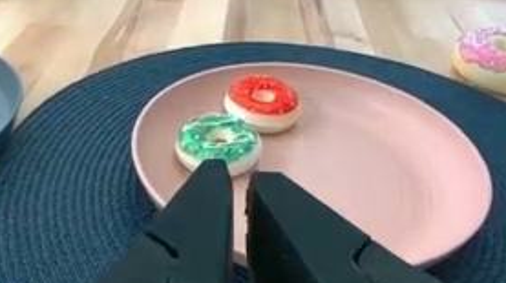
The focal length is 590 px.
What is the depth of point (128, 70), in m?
0.48
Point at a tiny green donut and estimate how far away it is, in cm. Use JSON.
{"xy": [216, 136], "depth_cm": 35.6}
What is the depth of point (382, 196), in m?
0.34
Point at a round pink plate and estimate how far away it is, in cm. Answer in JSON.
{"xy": [375, 152], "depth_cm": 37.1}
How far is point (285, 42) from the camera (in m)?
0.56
